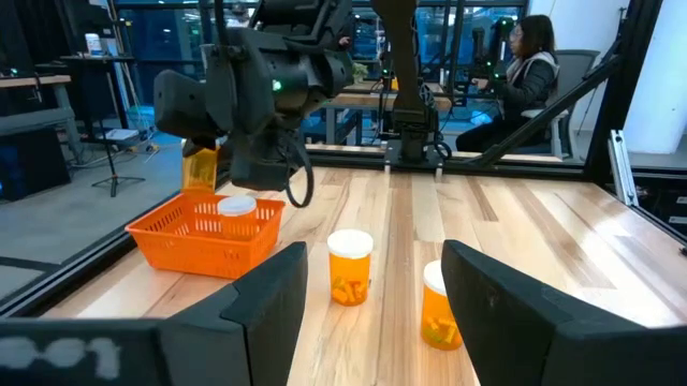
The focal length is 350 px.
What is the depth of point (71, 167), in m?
3.181
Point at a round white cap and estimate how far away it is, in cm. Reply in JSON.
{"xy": [433, 268], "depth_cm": 29.4}
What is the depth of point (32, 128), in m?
2.657
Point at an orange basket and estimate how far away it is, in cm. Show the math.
Pixel: (185, 246)
Opposite edges: (127, 227), (276, 241)
Span in the image = √((276 − 127)² + (241 − 227)²) = 150 px
Actual span ≈ 16.5 cm
Distance = focal length × actual span / span in the image = 350 × 16.5 / 150 = 38.5 cm
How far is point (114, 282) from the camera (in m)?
0.379
